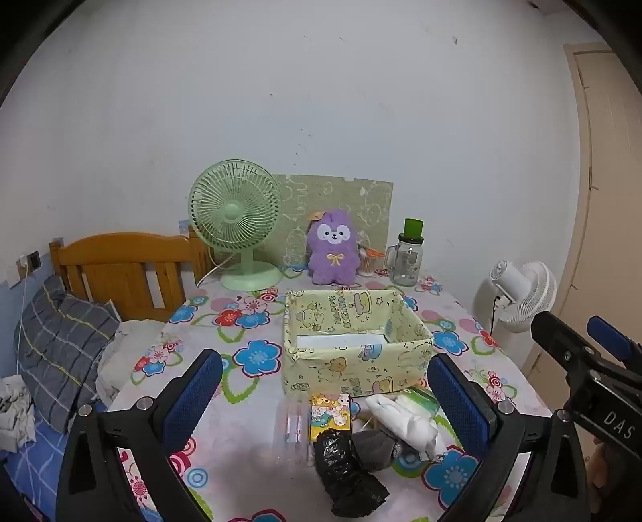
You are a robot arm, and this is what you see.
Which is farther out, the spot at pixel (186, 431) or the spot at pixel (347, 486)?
the spot at pixel (347, 486)
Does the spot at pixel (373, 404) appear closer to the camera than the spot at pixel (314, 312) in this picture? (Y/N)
Y
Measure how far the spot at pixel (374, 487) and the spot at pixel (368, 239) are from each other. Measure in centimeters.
68.9 centimetres
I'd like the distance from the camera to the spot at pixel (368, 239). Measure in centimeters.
77.0 centimetres
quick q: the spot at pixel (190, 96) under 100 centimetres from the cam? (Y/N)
Y
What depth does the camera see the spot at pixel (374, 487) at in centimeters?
17.1 centimetres
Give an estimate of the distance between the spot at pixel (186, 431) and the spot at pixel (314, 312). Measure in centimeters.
35.7 centimetres
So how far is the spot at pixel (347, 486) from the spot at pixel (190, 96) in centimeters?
95.8 centimetres
